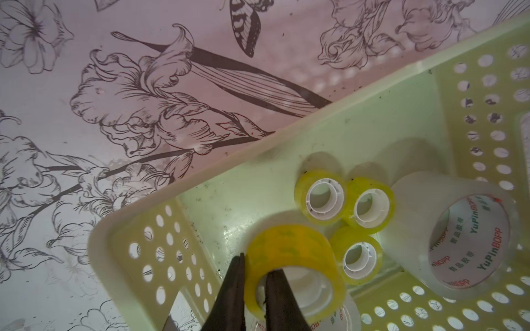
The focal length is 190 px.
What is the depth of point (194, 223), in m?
0.167
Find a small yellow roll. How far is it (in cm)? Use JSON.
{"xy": [370, 222], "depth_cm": 17.3}
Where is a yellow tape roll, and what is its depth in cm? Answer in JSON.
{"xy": [348, 240], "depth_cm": 17.5}
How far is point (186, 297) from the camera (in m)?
0.131
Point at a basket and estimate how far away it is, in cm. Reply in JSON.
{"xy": [439, 117], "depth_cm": 18.3}
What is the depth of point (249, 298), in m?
0.084
